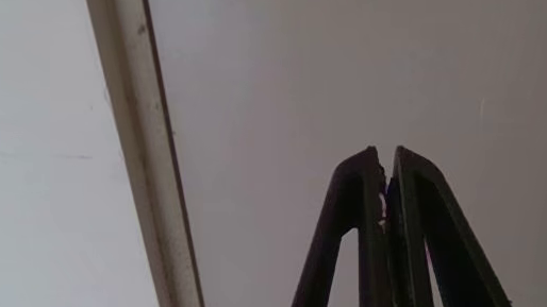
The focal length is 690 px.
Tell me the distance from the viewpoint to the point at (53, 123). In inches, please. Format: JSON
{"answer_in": 23.4}
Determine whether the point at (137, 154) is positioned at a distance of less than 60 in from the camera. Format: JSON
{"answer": true}
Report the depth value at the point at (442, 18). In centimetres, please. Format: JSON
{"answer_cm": 52.0}
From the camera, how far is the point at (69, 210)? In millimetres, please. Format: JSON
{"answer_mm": 647}
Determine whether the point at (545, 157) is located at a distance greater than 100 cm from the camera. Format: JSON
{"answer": false}
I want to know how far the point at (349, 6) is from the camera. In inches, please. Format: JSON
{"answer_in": 20.7}
